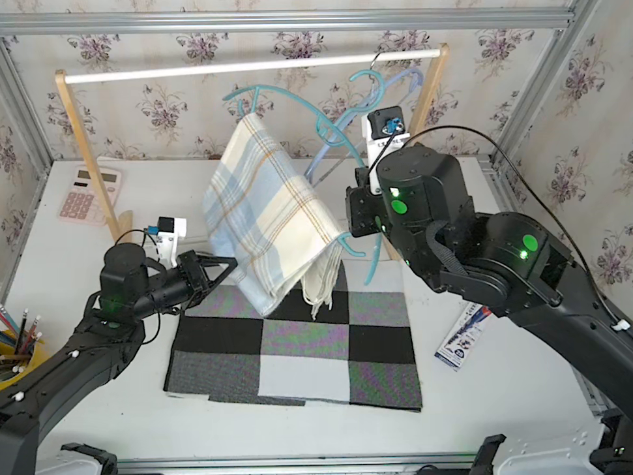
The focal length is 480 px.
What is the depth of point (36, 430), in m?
0.435
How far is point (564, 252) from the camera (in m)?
0.416
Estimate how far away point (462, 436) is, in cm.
82.8
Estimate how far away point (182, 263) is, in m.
0.723
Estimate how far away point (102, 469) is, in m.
0.645
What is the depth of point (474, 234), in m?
0.458
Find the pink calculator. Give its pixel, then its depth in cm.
(81, 203), 111.7 cm
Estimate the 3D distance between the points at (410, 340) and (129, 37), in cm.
85.5
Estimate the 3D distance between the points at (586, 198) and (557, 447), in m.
0.629
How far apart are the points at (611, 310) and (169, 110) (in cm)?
97.5
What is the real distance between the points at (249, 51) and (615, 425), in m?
0.885
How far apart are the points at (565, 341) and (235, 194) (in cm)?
50.1
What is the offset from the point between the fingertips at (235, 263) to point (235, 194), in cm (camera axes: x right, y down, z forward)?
0.2, -11.6, -1.5
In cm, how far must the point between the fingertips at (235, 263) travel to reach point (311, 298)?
13.9
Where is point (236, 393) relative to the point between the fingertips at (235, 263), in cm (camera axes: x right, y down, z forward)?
0.1, 23.7, 4.8
